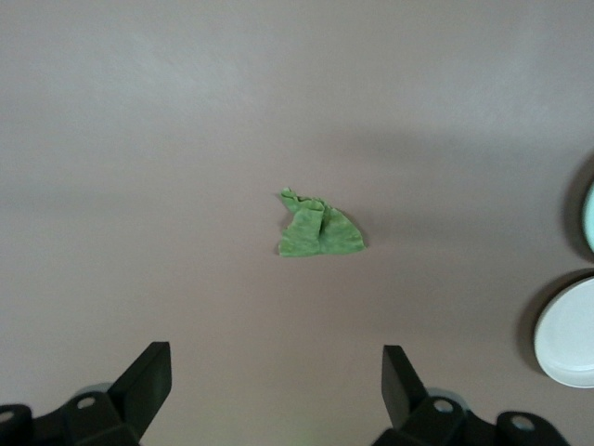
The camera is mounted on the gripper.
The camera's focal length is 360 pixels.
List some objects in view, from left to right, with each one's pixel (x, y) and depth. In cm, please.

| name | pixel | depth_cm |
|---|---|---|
| green cloth | [316, 228] | 48.0 |
| white plate | [564, 330] | 54.3 |

